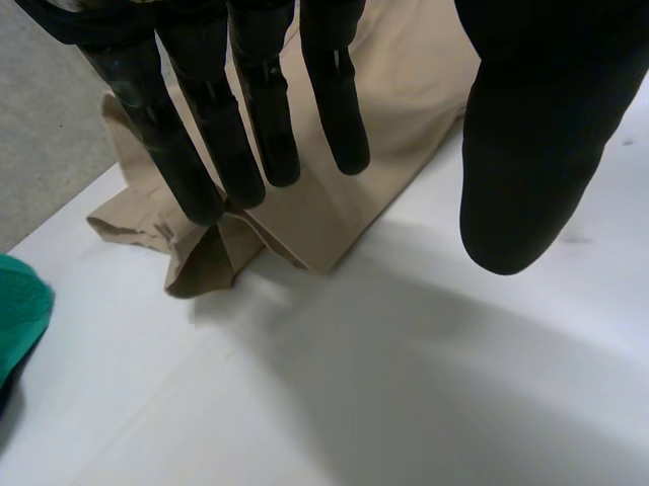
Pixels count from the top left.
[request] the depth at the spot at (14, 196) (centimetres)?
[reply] Close to 58 cm.
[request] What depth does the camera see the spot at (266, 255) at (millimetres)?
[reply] Close to 235 mm.
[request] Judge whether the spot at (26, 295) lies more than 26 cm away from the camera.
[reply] Yes
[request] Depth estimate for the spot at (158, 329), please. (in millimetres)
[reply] It's roughly 240 mm from the lens.
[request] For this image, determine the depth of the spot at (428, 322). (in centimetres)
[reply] The spot at (428, 322) sits about 16 cm away.
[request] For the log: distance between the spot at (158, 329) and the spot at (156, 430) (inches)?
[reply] Around 3 in.
